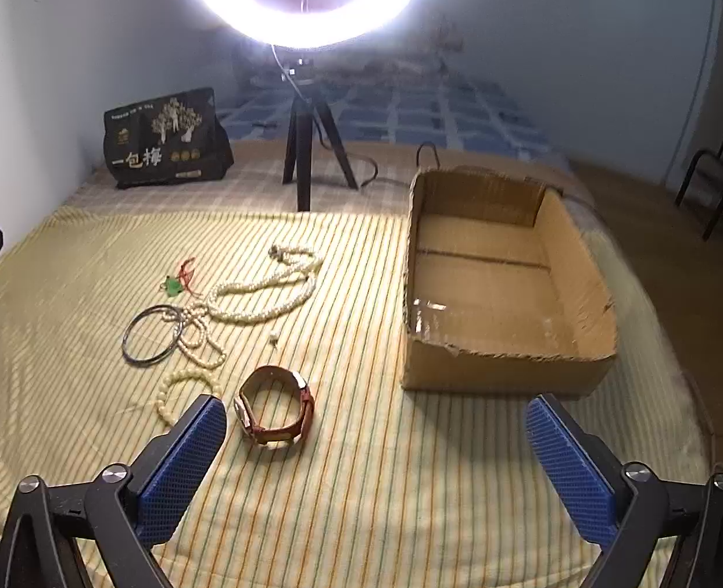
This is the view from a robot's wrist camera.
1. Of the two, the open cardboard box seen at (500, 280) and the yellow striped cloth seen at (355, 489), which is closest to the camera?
The yellow striped cloth.
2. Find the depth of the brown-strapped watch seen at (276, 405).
Around 259 millimetres.
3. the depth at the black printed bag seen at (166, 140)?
Around 488 millimetres.
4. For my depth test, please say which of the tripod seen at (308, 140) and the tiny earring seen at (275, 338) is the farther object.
The tripod.
